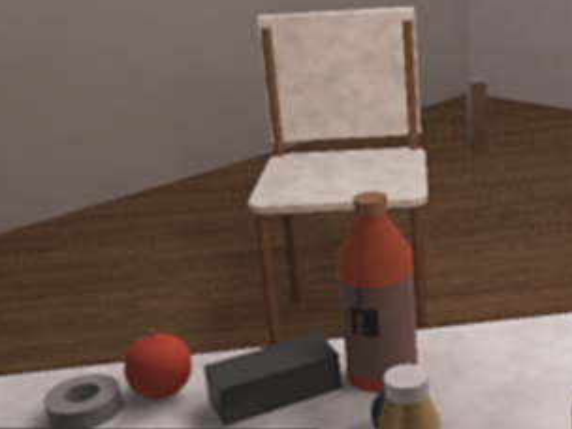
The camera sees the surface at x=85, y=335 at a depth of 2.61 m.
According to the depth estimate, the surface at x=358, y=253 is 0.75 m from the camera.
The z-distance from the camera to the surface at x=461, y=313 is 2.47 m.
